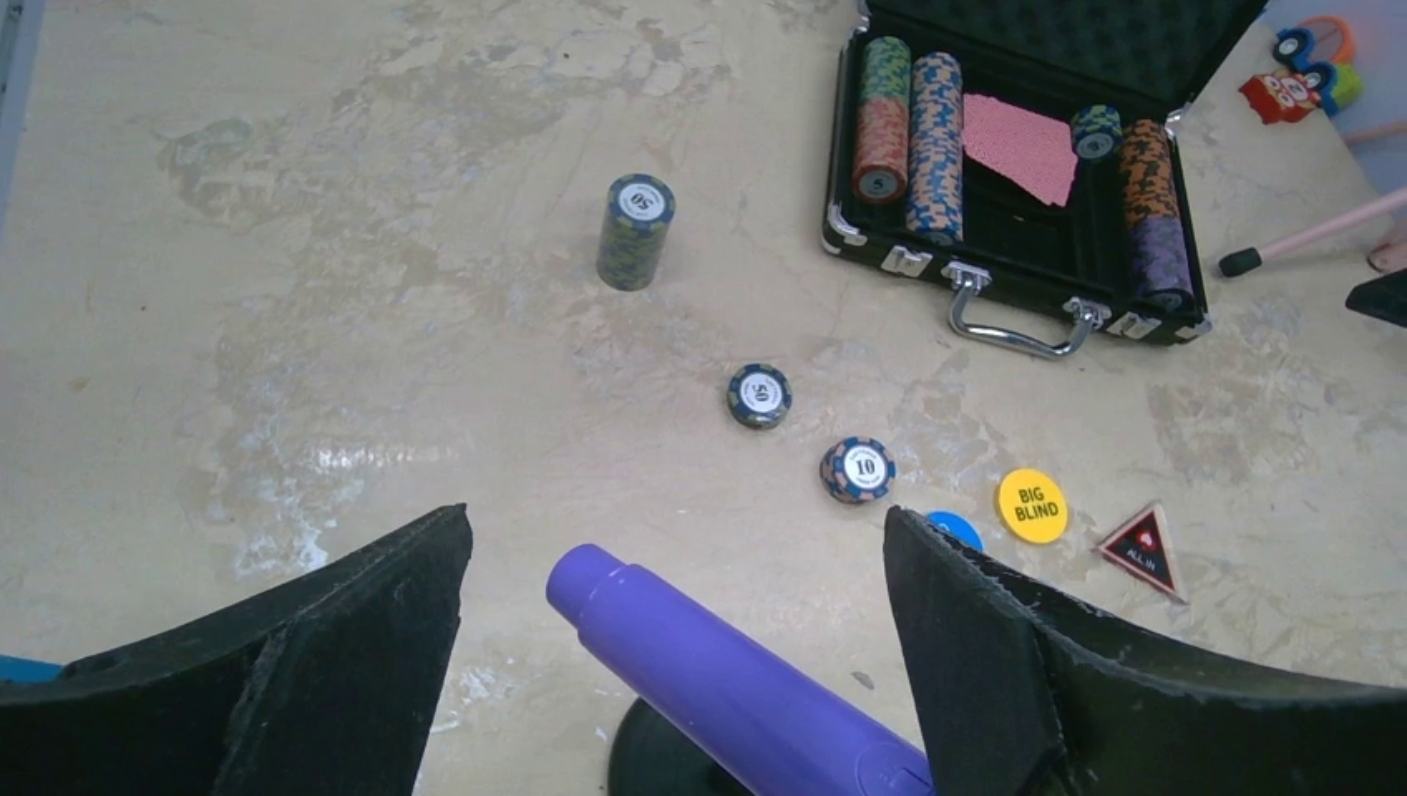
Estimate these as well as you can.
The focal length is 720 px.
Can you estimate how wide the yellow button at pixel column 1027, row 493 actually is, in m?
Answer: About 0.050 meters.
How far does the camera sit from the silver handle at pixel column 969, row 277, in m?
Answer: About 0.488 meters.
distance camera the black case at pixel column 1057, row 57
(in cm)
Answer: About 58.7 centimeters.
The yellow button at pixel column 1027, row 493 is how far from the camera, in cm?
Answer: About 46.6 centimeters.
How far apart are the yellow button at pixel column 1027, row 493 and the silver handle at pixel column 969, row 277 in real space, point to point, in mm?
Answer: About 150 millimeters.
